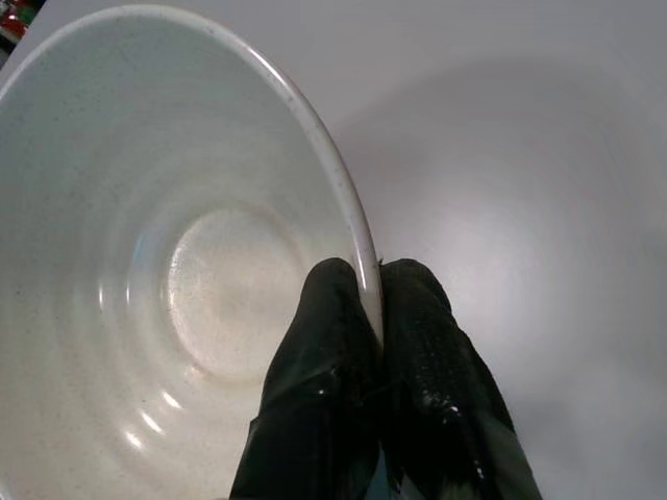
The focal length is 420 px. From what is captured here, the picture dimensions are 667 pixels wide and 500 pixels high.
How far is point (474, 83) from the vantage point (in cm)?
20.8

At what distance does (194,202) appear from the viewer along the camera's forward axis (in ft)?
0.50

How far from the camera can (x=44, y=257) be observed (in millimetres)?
159

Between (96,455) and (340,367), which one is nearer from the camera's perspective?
(340,367)

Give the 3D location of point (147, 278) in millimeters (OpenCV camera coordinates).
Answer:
(-74, 13, 166)

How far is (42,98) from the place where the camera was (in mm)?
132

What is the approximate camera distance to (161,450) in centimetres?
15.0

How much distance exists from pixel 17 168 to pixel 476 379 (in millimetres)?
160

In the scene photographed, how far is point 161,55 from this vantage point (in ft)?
0.37

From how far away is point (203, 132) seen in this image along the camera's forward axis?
0.14 m

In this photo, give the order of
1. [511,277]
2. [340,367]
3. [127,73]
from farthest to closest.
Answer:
[511,277] > [127,73] > [340,367]

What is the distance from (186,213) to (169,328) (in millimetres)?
46

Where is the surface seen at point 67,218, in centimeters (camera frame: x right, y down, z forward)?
(-10.0, -1.0, 15.8)

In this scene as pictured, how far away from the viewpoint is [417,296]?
0.07m

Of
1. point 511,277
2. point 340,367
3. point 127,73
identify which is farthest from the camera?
point 511,277

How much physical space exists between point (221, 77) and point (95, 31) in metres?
0.04

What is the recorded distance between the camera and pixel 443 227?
0.19 metres

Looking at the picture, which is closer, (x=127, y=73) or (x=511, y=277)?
(x=127, y=73)

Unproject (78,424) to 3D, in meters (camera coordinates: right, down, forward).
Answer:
(-0.094, 0.066, 0.154)

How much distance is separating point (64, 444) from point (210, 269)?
0.08 m

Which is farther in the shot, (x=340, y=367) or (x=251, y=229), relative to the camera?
(x=251, y=229)

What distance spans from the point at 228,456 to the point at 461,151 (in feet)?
0.53

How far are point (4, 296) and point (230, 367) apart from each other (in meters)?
0.09
